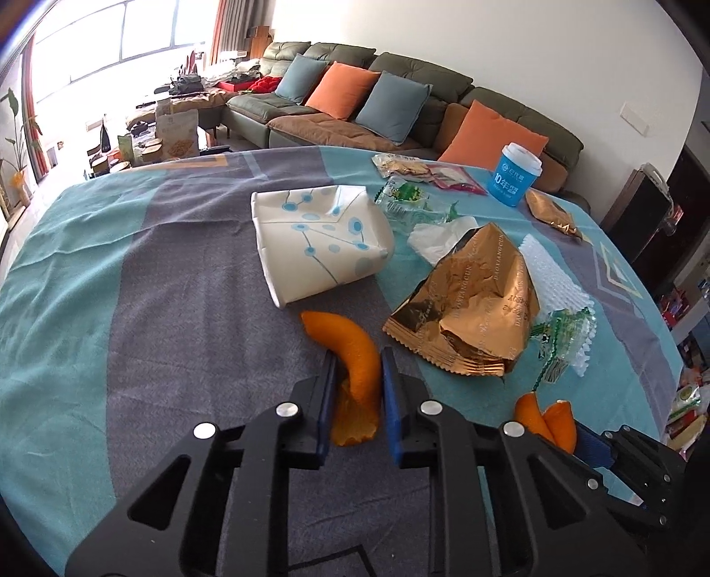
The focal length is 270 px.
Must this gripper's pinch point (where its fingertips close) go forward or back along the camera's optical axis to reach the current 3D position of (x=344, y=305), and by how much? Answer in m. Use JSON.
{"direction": "forward", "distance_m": 0.026}

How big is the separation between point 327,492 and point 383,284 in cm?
12.4

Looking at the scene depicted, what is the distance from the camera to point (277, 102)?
1572 mm

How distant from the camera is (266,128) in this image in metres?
1.403

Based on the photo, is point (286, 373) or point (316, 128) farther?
point (316, 128)

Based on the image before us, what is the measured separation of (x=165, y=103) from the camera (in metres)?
1.017

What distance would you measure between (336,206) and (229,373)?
112 mm

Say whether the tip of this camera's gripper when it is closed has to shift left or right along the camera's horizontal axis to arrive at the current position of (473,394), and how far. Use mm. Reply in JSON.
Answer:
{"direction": "right", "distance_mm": 65}

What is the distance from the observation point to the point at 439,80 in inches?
47.30

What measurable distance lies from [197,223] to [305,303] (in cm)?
10.5

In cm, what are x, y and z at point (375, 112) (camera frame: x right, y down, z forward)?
(10.2, -99.1, 132.0)

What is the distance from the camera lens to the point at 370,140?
124.7cm

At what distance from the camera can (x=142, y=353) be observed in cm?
10.5

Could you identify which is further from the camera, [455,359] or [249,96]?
[249,96]

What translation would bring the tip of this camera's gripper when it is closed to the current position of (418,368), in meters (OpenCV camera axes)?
(0.033, 0.009, 0.009)

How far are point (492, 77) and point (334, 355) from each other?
1823 millimetres

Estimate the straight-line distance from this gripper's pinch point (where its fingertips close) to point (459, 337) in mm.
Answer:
59

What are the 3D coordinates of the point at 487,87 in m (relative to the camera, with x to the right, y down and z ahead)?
(0.783, -1.202, 1.178)

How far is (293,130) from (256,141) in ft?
1.590

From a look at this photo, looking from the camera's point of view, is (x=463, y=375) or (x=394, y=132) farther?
(x=394, y=132)

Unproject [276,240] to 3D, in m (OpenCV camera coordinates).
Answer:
(-0.040, -0.023, 0.130)

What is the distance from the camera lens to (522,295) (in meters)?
0.142

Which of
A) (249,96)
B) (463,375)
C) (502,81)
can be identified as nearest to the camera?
(463,375)

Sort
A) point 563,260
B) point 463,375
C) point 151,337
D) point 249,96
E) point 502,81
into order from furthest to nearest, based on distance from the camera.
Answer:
point 249,96 → point 502,81 → point 563,260 → point 463,375 → point 151,337

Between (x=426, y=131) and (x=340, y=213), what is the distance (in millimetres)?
1479

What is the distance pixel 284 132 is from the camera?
1.294 m

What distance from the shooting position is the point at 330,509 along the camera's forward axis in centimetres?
8.5
